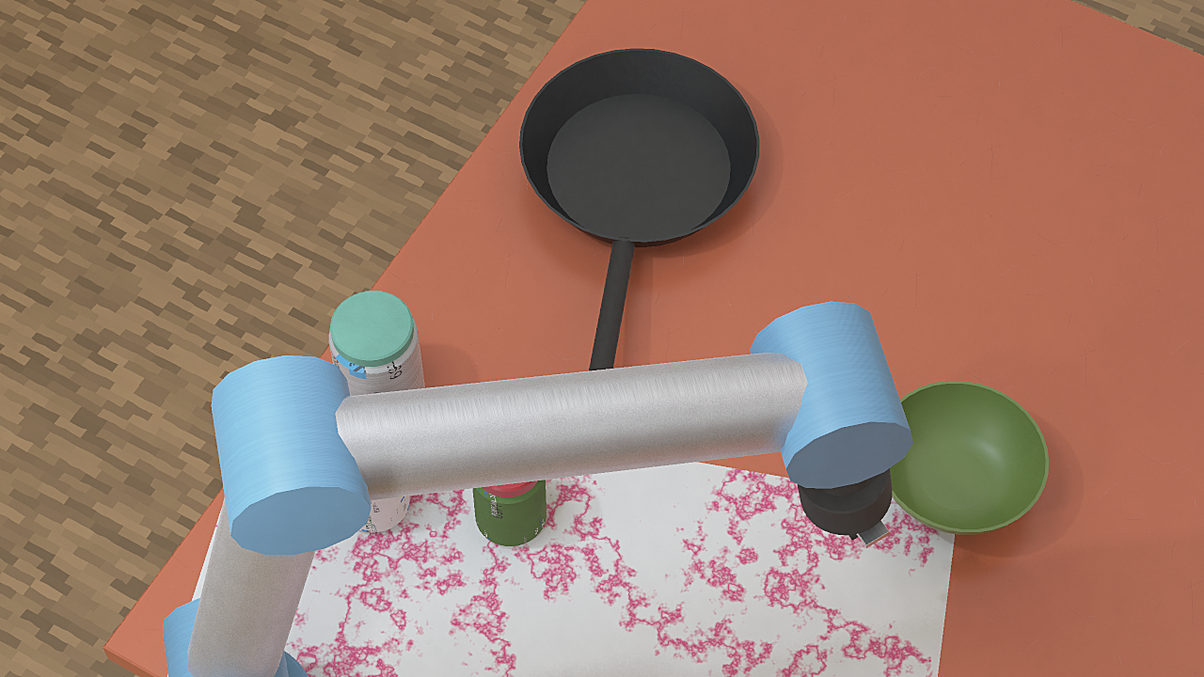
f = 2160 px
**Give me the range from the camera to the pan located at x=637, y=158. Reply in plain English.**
Its depth is about 2.19 m.

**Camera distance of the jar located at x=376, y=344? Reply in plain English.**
That's 1.92 m.

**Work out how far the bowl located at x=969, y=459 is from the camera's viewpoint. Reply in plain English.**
Estimated at 2.01 m.

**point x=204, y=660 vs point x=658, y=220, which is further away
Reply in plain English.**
Point x=658, y=220, by depth.

